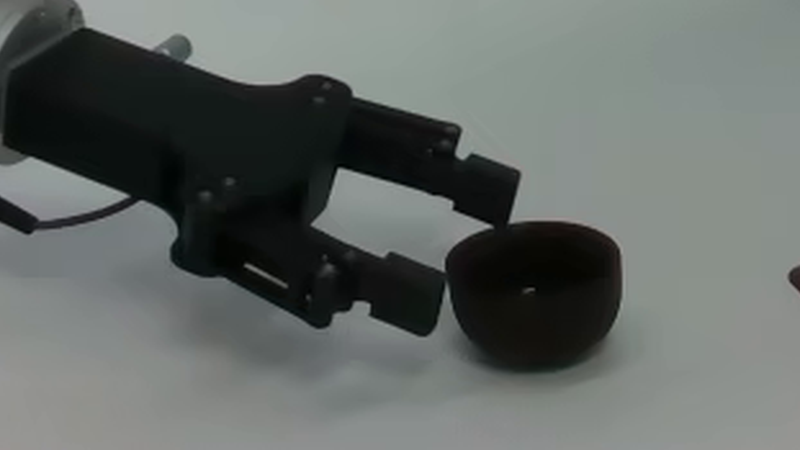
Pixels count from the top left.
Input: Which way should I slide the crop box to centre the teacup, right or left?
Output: right
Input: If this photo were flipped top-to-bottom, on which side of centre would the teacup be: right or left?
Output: right
